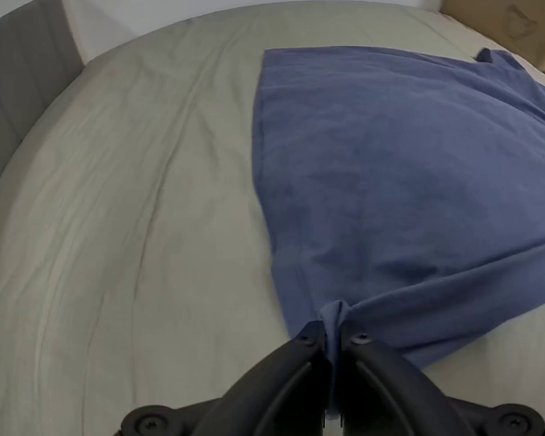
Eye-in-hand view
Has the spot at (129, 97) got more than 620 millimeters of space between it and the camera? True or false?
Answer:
false
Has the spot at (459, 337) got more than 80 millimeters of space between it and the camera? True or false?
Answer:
true
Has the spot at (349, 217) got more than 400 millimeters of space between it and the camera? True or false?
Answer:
false
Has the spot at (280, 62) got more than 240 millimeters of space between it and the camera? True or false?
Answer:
true
